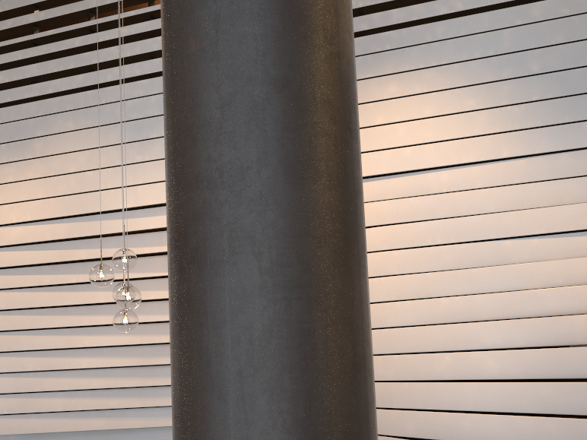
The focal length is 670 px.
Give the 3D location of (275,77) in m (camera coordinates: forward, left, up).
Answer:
(1.16, 0.03, 0.24)

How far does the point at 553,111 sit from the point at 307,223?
12.4 feet

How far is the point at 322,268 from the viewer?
1116 mm

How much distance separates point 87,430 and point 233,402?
17.1 ft

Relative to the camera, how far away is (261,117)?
1.14 m

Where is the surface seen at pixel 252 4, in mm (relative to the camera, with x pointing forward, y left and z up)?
(1180, 68, 365)

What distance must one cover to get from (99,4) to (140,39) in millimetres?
520

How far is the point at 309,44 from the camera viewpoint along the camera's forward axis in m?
1.19

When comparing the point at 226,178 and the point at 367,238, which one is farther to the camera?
the point at 367,238

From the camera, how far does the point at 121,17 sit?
5808mm

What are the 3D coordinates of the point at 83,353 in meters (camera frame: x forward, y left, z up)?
(5.75, 1.81, -1.15)

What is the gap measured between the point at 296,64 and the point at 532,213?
3.52 meters

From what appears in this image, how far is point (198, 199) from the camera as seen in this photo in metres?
1.15

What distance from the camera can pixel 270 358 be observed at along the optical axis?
3.49 feet

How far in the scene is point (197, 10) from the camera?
1208 millimetres

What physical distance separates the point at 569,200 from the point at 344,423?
3663mm

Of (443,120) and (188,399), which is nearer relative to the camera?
(188,399)

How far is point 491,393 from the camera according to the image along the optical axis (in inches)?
148

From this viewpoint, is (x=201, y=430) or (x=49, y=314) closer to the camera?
(x=201, y=430)

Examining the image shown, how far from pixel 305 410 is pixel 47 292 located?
17.0 ft

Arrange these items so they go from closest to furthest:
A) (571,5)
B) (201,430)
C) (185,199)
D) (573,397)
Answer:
(201,430)
(185,199)
(573,397)
(571,5)

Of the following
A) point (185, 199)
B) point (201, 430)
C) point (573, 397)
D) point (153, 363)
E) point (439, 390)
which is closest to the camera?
point (201, 430)

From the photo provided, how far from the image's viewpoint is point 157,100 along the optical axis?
5514 mm
